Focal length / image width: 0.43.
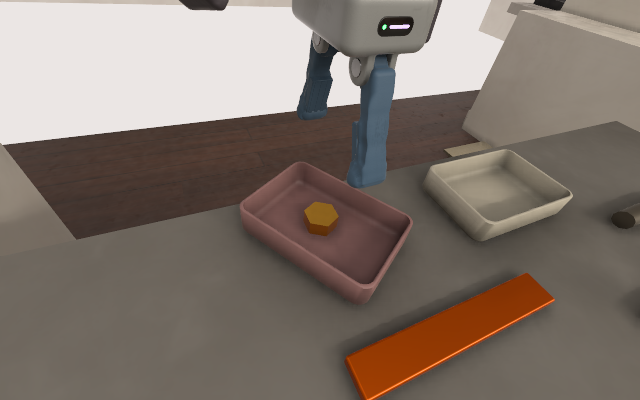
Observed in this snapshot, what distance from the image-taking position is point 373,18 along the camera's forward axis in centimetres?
12.4

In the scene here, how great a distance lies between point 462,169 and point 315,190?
0.180m

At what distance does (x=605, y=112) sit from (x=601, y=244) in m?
1.530

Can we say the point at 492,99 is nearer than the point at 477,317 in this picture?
No

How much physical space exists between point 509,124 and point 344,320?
1.982 m

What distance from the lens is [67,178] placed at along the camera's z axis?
1.331 metres

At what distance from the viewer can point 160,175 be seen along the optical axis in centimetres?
140.8

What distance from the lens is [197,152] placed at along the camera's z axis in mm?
1564

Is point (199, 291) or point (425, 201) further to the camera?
point (425, 201)

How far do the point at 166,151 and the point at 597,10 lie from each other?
2410mm

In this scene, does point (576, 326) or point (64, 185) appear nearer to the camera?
point (576, 326)

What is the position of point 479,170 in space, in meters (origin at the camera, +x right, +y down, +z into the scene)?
(0.199, -0.037, 0.362)

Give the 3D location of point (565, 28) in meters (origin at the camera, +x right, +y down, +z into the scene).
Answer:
(1.188, -0.830, 1.407)

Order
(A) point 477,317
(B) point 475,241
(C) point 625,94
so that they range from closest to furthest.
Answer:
1. (A) point 477,317
2. (B) point 475,241
3. (C) point 625,94

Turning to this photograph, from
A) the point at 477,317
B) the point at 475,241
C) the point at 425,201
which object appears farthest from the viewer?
the point at 425,201

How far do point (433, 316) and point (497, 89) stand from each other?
6.567 feet

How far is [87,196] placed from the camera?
4.156ft

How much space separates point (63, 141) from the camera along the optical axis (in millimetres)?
1517

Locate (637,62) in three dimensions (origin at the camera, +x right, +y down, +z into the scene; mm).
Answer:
(1325, -574, 1213)

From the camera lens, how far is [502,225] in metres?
0.270

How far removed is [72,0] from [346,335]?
4.727 m

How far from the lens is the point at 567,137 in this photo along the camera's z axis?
46.2 cm

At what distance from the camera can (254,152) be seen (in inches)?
63.61
